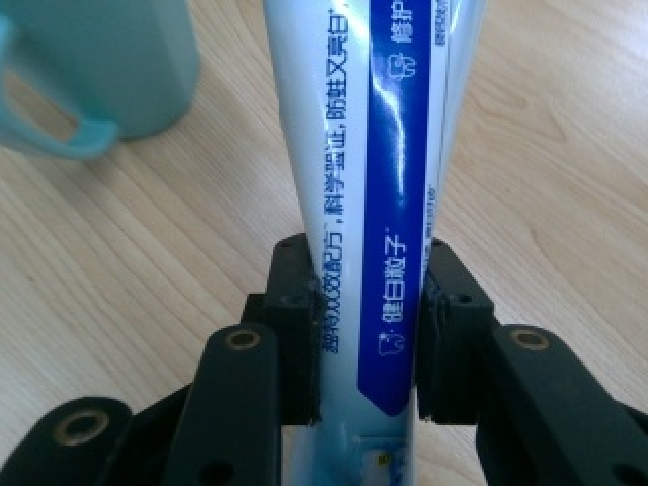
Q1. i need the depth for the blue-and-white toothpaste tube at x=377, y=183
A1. About 3.0 inches.

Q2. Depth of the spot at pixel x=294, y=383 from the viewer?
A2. About 3.0 inches.

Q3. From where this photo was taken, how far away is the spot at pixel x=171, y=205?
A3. About 8.3 inches.

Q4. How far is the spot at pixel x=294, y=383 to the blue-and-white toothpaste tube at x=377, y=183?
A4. About 1.5 inches.

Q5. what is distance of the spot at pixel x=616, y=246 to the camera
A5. About 8.0 inches.

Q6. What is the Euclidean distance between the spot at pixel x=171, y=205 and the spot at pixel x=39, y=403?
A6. About 4.1 inches.

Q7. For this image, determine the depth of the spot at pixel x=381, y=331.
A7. About 3.2 inches.

